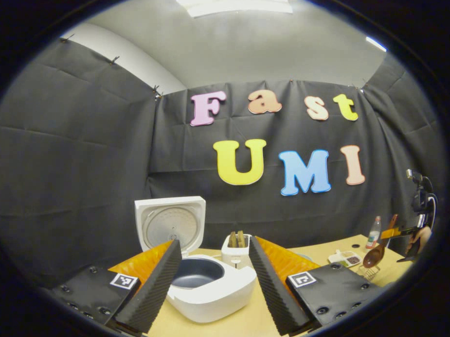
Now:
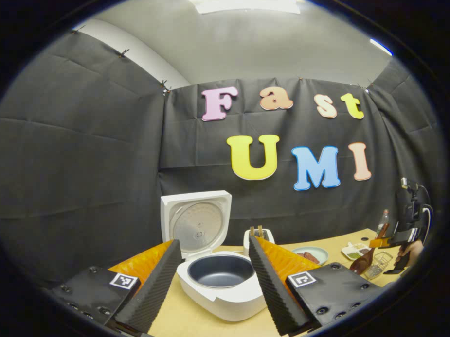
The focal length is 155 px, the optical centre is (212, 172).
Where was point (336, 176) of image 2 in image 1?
[327, 180]
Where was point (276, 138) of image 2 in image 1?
[262, 143]
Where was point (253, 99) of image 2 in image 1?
[241, 103]
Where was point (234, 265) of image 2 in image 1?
[207, 268]
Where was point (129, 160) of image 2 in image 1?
[119, 165]
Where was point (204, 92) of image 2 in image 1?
[193, 98]
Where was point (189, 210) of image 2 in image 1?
[161, 215]
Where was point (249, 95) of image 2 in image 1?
[238, 99]
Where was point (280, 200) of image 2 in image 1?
[267, 205]
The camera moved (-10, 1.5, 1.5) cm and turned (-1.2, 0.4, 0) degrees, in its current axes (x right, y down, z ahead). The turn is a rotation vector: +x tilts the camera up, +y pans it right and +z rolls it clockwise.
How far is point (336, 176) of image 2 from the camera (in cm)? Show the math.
Same point in image 1: (327, 180)
Lens distortion: too large to triangulate
Estimated depth ≈ 83.2 cm
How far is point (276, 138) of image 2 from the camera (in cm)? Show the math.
Same point in image 1: (262, 143)
Lens distortion: too large to triangulate
Estimated depth ≈ 96.1 cm
